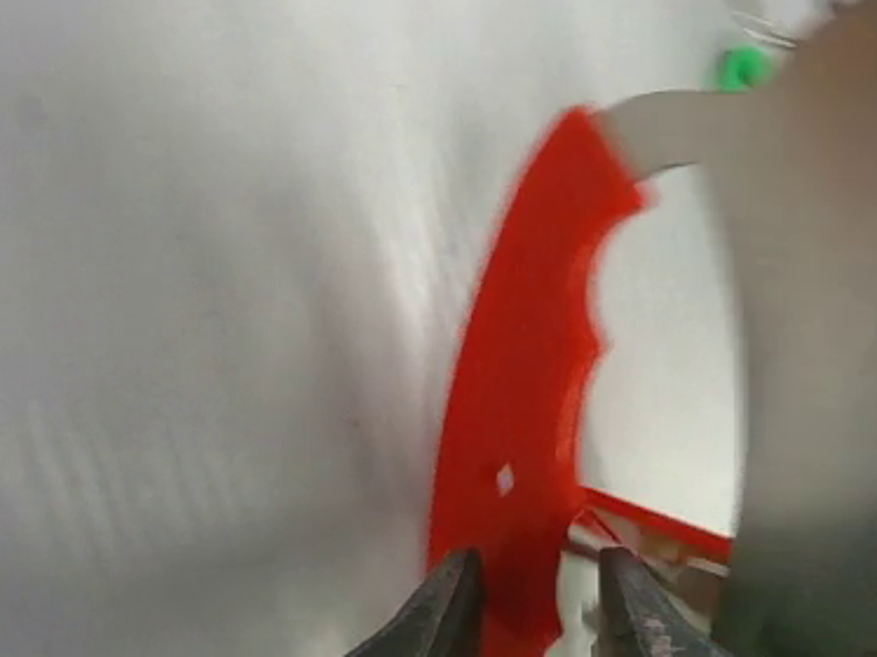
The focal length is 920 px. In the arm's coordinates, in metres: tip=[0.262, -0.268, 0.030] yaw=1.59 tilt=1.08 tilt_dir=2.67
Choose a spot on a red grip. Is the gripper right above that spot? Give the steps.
Red grip: at (507, 496)
Where the gripper would land: (537, 566)
Offset right in the image ≈ -0.006 m
Offset up in the image ≈ 0.011 m
Image right, in the arm's axes = (cos(yaw), sin(yaw)) = (cos(1.59), sin(1.59)) = (-0.019, 1.000)
Image up, in the arm's axes = (-sin(yaw), cos(yaw)) = (-1.000, -0.019)
Move = offset right * image right + offset up * image up = -0.006 * (-0.019, 1.000) + 0.011 * (-1.000, -0.019) = (-0.011, -0.006) m
Target = tip + move = (0.262, -0.268) + (-0.011, -0.006) = (0.251, -0.274) m
Distance to move = sqrt((-0.011)^2 + (-0.006)^2) = 0.013 m
Lined up (within 0.02 m)? 0.013 < 0.02, so yes
